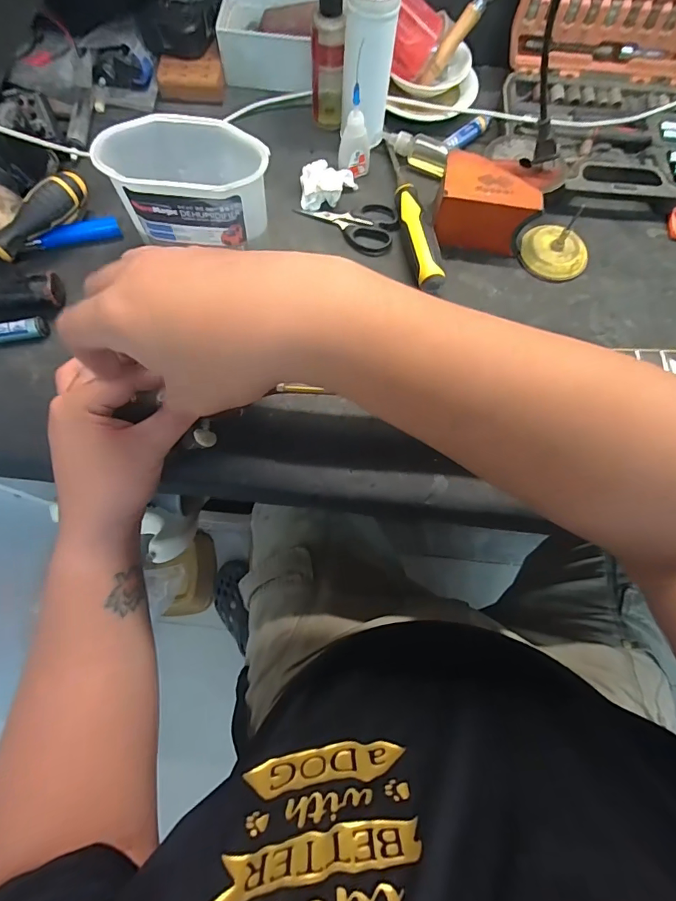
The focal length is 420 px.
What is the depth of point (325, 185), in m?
0.446
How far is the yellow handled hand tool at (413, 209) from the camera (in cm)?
44.8
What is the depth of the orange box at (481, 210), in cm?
43.4
